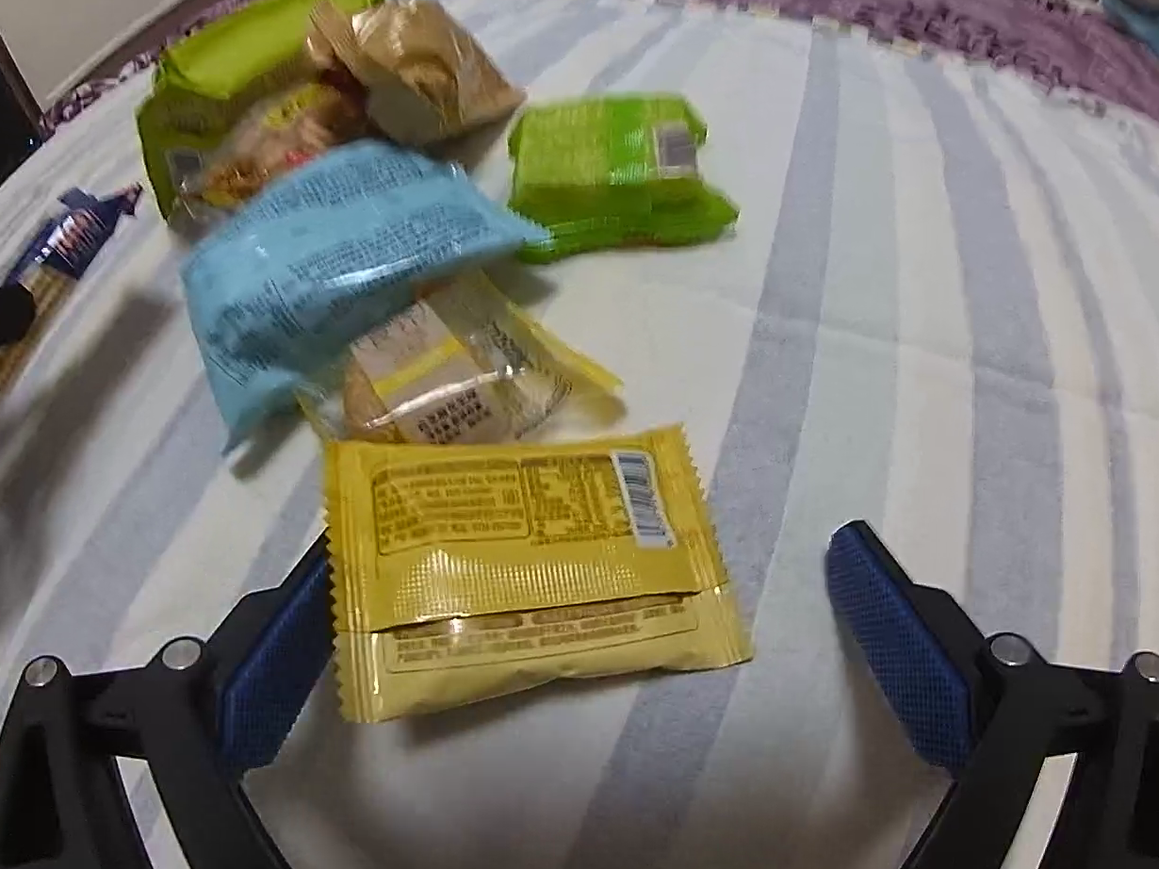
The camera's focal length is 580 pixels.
Query: Which side edge of the image is the yellow snack packet @ (520, 562) not nearer to than the light blue pack @ (333, 270), right or left?
Result: Left
Query: Dragging both straight at the camera, does the yellow snack packet @ (520, 562) reach it before the green pack @ (614, 167)?
Result: Yes
Query: A curtain drawn across the picture starting from the right side would cover which first, the yellow snack packet @ (520, 562) or the light blue pack @ (333, 270)?
Result: The yellow snack packet
